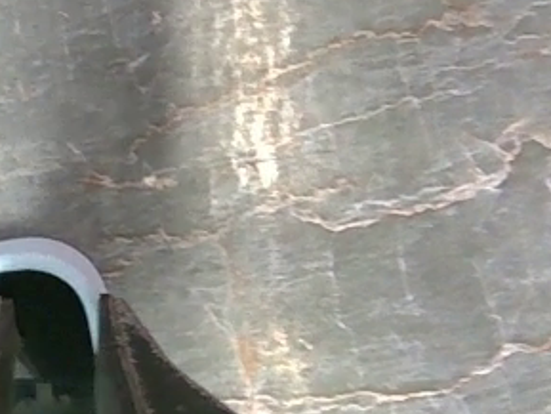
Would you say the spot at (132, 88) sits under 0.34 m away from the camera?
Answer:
yep
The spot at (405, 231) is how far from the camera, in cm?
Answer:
16.5
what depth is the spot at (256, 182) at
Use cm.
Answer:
15.7
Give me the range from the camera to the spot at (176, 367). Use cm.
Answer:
10.8
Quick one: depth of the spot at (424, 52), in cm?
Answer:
15.5
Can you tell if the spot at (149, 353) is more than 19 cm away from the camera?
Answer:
nope
